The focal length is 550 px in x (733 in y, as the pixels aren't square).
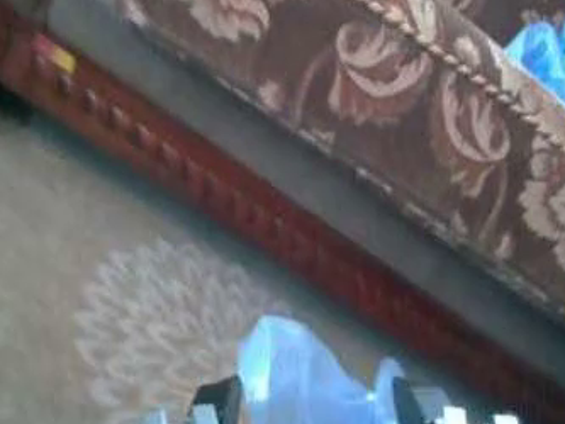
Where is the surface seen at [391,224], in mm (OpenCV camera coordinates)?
(177, 15, 900)

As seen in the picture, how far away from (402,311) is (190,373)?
1.268 feet

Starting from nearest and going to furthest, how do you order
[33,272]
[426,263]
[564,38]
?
1. [33,272]
2. [426,263]
3. [564,38]

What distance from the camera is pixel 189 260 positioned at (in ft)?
3.06

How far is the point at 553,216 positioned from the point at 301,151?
0.39 metres

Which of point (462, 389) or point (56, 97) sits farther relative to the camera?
point (462, 389)

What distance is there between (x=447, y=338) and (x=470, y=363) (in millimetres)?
66

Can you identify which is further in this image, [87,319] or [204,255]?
[204,255]

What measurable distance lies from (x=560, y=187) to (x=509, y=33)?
59.8 centimetres

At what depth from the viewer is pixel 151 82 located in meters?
0.81

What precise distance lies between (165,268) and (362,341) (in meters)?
0.41

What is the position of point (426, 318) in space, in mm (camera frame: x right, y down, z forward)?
(251, 138, 959)

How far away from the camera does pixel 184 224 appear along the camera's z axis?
0.98 meters

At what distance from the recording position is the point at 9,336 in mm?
634

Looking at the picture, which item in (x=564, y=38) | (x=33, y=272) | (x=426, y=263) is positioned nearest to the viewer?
(x=33, y=272)

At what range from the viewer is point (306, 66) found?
0.73m

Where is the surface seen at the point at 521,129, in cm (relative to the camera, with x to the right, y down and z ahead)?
(34.6, -8.9, 79.3)

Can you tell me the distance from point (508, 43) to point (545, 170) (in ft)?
1.96

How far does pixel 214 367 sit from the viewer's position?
0.79 meters

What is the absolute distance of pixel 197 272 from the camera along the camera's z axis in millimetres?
921

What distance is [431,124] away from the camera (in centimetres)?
77.1

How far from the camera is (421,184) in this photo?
79.1 centimetres

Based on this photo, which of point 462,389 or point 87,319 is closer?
point 87,319
